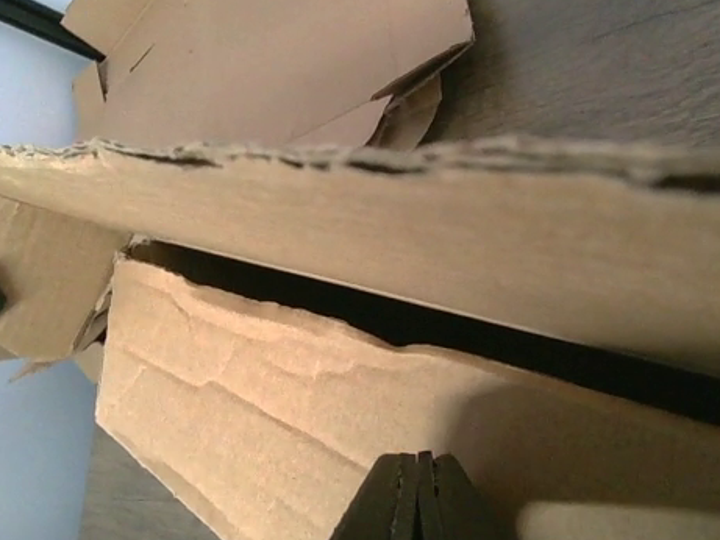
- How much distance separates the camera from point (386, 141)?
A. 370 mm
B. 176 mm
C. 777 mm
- A. 370 mm
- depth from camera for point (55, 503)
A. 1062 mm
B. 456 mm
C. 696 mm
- C. 696 mm
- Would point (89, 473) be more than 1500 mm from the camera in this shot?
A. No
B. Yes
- A. No
